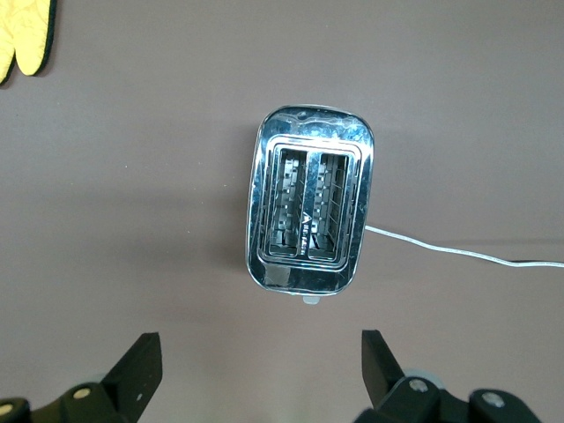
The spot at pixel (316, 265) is 7.0 inches above the table.
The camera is 24.3 inches above the table.
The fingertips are 18.2 inches off the table.
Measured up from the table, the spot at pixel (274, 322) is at 0.0 inches.
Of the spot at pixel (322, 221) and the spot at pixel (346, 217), the spot at pixel (322, 221) is lower.
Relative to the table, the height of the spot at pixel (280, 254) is 6.9 inches.
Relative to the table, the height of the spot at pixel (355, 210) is 6.9 inches.
